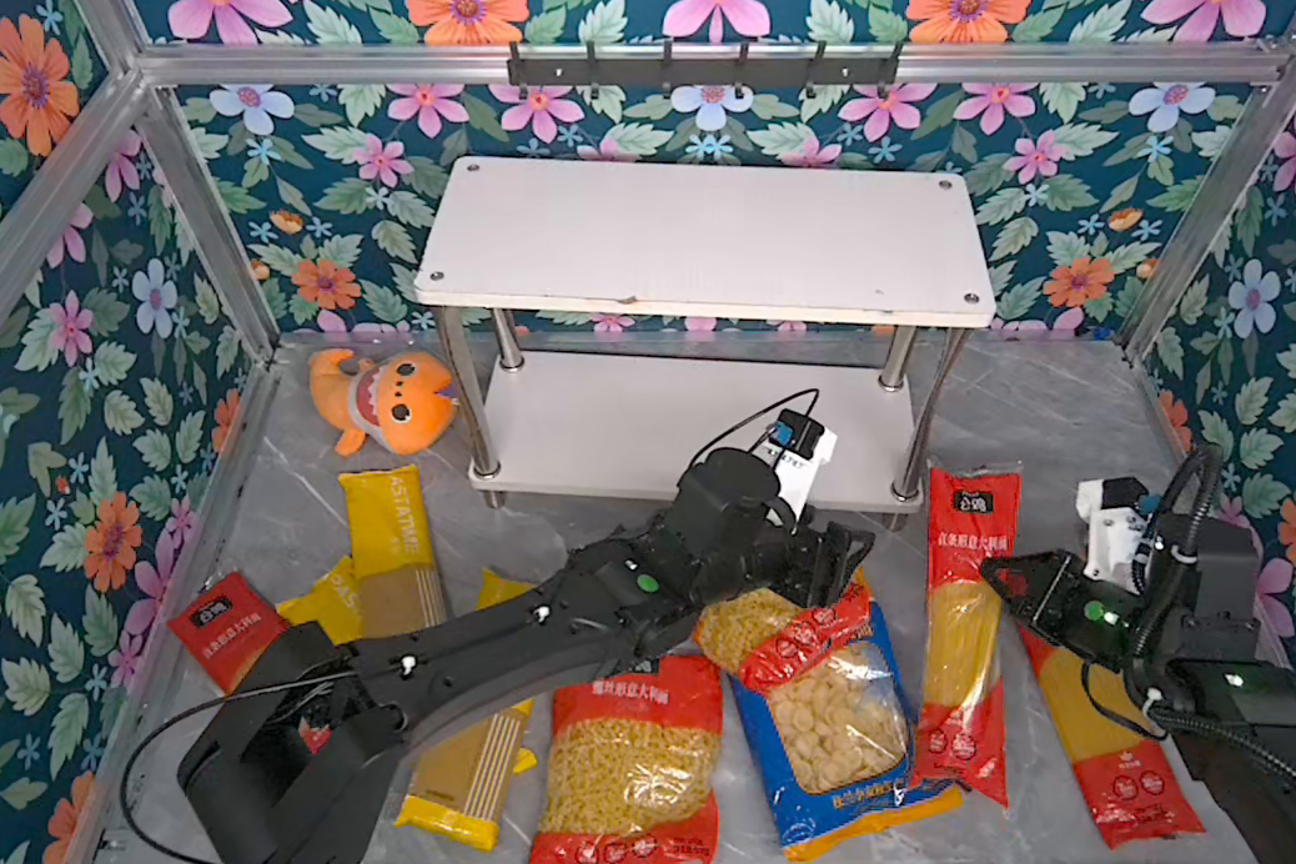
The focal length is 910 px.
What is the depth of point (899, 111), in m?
1.020
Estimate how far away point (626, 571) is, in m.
0.628
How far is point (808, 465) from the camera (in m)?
0.723
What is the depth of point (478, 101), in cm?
100.2
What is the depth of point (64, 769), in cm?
87.4
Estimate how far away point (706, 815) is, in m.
0.823
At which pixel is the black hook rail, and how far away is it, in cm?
(584, 71), 93.7 cm
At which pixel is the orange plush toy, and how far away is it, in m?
(406, 401), 1.058 m
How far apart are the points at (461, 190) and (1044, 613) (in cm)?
65.3
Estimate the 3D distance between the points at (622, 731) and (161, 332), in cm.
69.0
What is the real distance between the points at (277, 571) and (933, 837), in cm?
72.8
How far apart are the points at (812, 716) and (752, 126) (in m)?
0.636
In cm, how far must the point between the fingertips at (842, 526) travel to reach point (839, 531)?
9.1
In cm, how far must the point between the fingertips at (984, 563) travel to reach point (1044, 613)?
10.9
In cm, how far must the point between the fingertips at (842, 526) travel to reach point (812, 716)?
19.5
